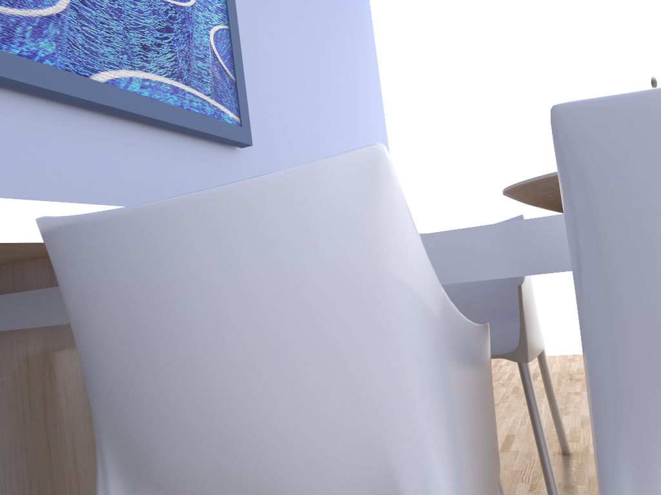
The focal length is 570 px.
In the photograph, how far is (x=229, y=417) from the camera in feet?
1.79

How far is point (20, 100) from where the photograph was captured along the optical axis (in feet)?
4.46

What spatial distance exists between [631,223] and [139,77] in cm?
152

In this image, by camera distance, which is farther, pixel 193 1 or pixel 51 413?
pixel 193 1

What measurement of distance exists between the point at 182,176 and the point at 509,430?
1.52 metres

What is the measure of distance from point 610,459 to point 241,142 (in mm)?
1801

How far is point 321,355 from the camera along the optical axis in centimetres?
52

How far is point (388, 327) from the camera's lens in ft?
1.69

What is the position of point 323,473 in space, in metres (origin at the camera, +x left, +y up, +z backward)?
(0.01, -0.21, -0.54)

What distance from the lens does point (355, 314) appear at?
1.68 ft

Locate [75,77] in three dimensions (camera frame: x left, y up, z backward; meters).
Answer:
(0.63, 0.42, -1.43)

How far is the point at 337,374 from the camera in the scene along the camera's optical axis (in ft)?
1.70

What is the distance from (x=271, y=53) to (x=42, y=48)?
1333mm

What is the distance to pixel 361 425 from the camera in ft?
1.72

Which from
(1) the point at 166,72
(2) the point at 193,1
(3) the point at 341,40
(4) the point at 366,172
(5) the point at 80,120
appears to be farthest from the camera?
(3) the point at 341,40

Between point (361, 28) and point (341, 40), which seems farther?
point (361, 28)

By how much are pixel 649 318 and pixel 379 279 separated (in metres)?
0.21

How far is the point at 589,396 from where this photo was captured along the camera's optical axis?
510 mm

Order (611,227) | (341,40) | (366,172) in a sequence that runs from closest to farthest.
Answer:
(611,227)
(366,172)
(341,40)

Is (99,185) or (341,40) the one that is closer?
(99,185)

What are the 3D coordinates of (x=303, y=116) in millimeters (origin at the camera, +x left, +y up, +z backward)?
(130, 632, -2770)

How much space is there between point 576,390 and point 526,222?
7.45 ft

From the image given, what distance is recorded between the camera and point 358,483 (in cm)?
54
